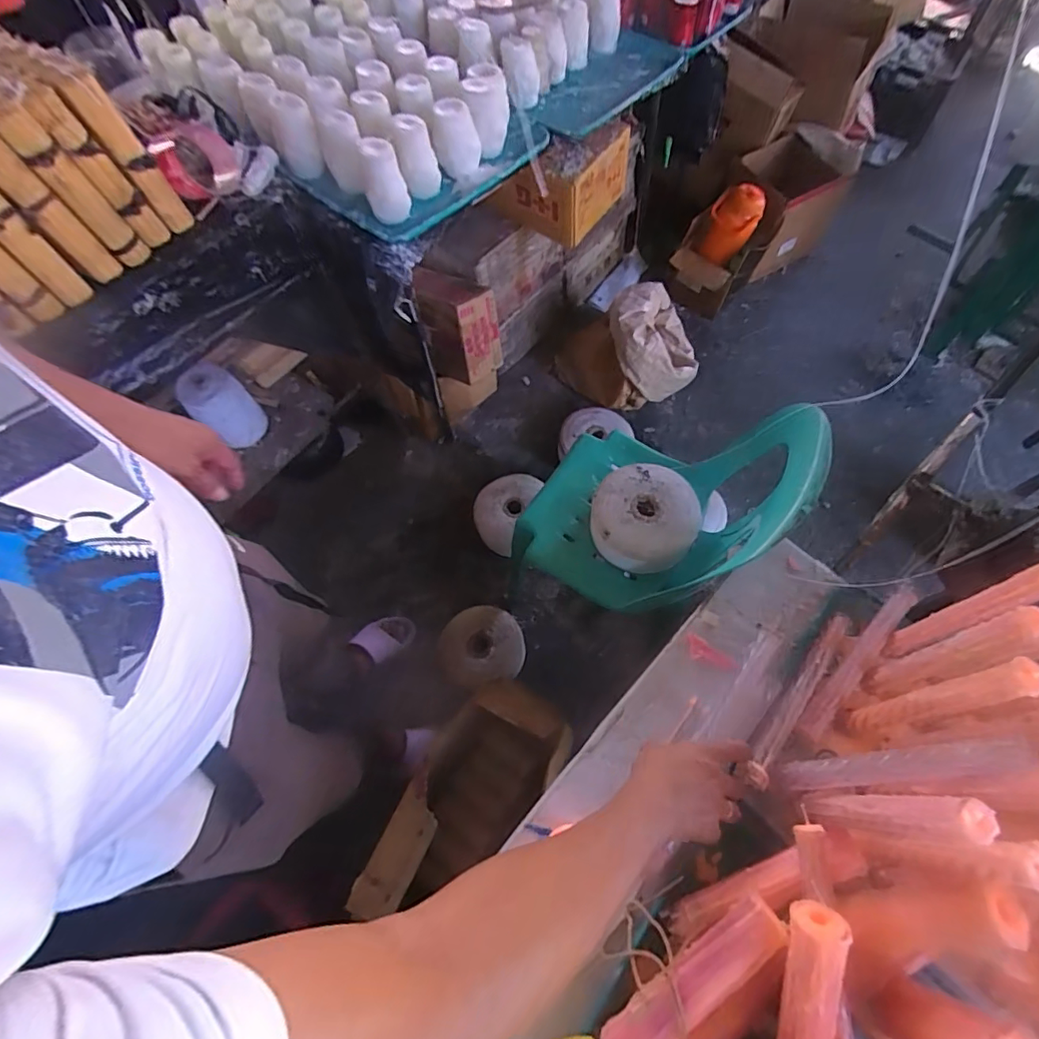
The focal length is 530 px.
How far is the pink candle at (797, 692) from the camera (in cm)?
65.8
